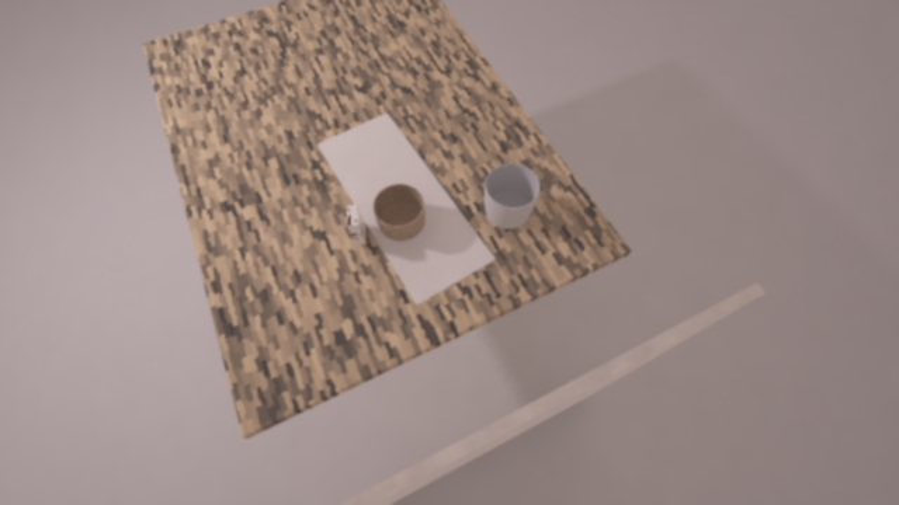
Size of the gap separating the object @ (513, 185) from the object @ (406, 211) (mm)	139
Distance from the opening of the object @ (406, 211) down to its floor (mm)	66
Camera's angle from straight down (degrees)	27
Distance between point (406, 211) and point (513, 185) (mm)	266
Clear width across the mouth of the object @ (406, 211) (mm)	111
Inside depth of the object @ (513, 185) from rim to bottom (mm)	97
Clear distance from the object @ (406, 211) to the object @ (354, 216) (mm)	31
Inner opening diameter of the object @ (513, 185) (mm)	117
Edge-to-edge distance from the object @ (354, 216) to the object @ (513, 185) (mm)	286
